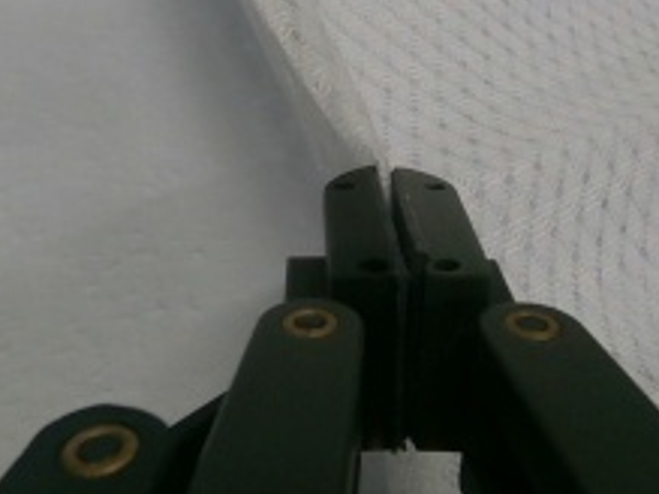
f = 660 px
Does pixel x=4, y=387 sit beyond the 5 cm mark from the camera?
Yes.

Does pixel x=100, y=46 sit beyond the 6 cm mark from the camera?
Yes.

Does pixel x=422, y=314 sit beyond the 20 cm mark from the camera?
No.

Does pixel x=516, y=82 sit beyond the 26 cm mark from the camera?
No.

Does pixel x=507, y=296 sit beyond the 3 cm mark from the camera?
Yes.

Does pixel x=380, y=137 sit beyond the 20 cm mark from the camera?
No.

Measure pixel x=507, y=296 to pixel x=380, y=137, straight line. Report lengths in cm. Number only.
5.1

